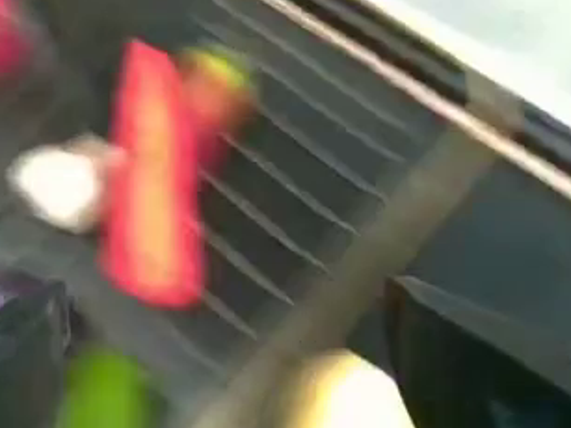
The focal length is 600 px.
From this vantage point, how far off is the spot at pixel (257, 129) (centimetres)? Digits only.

39.7

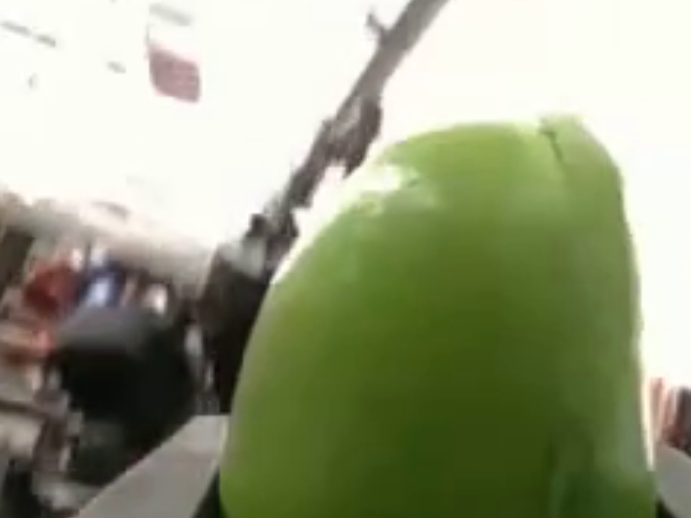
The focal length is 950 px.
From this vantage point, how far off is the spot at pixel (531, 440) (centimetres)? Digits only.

7.6

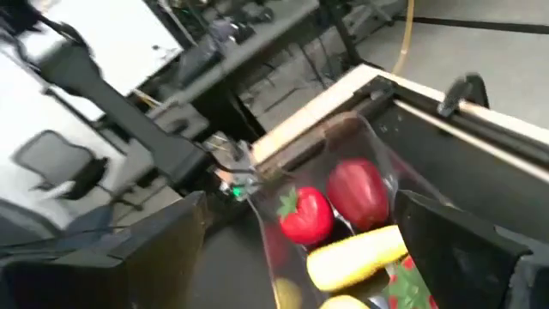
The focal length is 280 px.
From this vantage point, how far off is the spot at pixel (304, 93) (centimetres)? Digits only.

257.2

